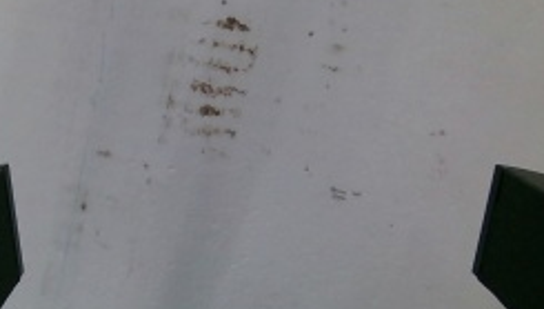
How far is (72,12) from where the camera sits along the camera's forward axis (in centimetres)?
23.7

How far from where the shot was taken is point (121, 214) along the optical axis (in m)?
0.249

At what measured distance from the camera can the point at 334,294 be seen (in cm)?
26.4

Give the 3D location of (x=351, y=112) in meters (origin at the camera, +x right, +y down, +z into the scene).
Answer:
(0.039, -0.021, 0.254)

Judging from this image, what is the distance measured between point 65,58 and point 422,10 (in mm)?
182

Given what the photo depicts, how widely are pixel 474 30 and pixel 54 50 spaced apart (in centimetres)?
21.1

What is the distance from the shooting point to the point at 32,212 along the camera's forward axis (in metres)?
0.245

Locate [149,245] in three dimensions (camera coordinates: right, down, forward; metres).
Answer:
(-0.066, 0.049, 0.252)

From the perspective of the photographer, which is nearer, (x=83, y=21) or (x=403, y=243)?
(x=83, y=21)

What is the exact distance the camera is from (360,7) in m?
0.250

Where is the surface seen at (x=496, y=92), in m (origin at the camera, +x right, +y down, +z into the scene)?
(0.110, -0.031, 0.259)

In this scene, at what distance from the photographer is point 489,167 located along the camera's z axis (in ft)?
0.862

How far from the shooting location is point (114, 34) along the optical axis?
240 mm

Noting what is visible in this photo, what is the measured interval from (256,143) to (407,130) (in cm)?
7.7

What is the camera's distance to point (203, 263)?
0.256 meters

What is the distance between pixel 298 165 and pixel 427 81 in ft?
0.251

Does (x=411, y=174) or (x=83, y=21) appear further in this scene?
(x=411, y=174)

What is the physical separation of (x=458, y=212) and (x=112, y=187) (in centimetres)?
18.2

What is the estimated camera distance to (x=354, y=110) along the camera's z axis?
0.834 feet

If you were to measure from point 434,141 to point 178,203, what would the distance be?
135 mm
